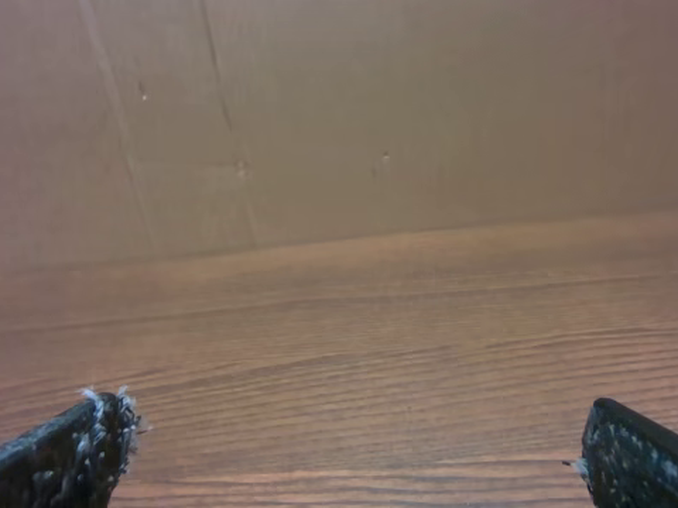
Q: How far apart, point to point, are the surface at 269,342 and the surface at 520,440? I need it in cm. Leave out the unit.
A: 23.9
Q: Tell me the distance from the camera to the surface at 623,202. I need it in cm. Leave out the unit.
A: 60.0
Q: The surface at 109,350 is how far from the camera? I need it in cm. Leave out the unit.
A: 47.1
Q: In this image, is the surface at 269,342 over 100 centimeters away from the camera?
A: no
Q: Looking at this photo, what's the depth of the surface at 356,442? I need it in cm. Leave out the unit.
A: 31.9
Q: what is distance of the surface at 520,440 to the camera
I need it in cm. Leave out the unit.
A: 29.9
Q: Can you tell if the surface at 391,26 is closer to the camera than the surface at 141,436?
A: no
